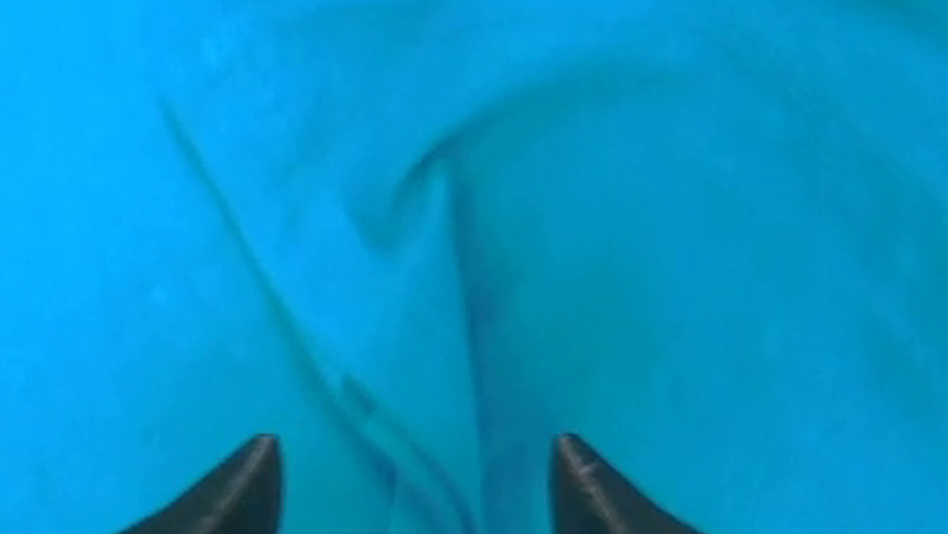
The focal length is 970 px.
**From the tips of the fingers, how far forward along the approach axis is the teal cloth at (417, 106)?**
Around 9.2 cm

